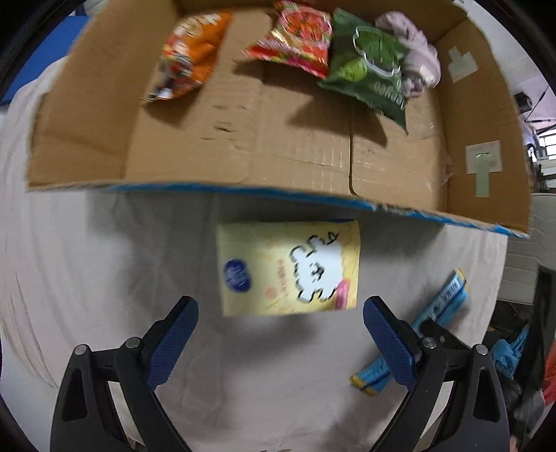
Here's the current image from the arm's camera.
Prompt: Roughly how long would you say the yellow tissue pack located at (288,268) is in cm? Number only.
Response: 8.4

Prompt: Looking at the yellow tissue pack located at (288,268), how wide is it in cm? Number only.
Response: 5.5

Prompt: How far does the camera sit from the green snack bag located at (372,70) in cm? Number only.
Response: 10.6

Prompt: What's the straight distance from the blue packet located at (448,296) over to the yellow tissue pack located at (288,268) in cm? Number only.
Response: 18.0

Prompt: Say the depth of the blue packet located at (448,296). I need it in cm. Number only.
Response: 16.2

